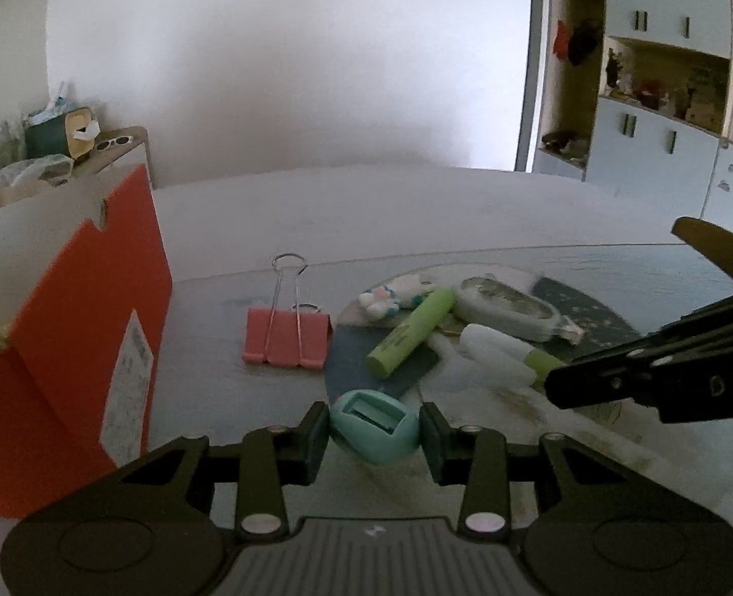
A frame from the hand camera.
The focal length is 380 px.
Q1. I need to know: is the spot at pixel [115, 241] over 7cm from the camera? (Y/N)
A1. Y

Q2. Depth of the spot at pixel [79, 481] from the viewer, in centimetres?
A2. About 10.4cm from the camera.

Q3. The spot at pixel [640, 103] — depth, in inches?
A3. Somewhere near 71.6in.

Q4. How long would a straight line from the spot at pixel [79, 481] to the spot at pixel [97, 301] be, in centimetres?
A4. About 7.9cm, straight-line.

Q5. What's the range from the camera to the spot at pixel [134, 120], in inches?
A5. The depth is 36.7in.

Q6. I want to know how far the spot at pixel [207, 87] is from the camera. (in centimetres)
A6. I'd say 95.0cm.

